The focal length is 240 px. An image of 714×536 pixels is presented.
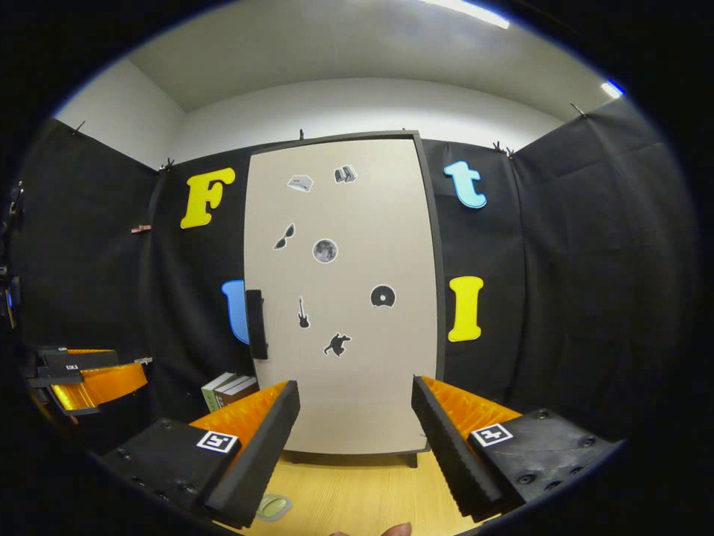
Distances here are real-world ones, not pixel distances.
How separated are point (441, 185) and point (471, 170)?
0.21 meters

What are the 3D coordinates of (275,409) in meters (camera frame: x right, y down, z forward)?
(-0.043, 0.087, 0.102)

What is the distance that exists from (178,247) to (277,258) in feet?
2.49

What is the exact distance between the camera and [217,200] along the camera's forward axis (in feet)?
2.99

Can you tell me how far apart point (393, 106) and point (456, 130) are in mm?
444

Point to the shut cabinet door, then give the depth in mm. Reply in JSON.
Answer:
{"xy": [340, 298], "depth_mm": 424}

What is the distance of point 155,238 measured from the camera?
80.9 cm

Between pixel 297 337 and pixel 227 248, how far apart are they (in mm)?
702

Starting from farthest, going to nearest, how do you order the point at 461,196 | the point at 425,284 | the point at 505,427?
the point at 461,196
the point at 425,284
the point at 505,427

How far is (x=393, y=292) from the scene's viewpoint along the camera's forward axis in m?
0.41

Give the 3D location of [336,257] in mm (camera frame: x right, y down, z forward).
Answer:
(-37, -22, 432)

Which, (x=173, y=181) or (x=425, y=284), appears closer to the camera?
(x=425, y=284)

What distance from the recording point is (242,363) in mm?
858

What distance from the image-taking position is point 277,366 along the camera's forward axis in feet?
1.37

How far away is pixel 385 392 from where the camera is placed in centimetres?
39.9

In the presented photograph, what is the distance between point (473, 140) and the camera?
3.992 feet

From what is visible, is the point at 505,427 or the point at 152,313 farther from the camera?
the point at 152,313

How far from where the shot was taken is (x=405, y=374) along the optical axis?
398 mm
